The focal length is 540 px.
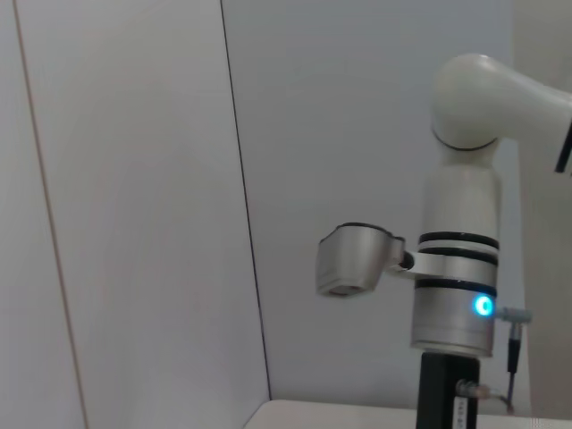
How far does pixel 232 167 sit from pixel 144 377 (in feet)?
1.127

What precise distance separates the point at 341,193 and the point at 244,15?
0.296 meters

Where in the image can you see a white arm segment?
(455, 259)

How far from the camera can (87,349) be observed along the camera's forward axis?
517 mm

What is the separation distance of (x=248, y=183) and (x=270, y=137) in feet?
0.265

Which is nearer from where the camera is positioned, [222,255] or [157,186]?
[157,186]

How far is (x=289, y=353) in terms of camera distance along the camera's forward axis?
0.879 meters

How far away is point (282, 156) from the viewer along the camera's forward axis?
82.3cm

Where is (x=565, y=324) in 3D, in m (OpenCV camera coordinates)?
(0.845, 0.319, 1.630)

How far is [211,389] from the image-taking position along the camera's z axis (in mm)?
728

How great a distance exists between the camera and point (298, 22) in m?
0.777

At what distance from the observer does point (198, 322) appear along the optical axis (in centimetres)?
70.6

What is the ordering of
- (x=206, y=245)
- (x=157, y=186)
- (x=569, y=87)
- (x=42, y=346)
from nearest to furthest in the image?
(x=42, y=346), (x=157, y=186), (x=206, y=245), (x=569, y=87)

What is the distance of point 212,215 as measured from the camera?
75.3 centimetres

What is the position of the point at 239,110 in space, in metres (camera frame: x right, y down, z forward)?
(-0.062, -0.164, 0.830)

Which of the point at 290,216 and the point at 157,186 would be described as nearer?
the point at 157,186

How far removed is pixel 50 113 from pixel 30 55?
0.166ft

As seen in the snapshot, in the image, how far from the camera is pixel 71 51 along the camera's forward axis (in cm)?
51.9
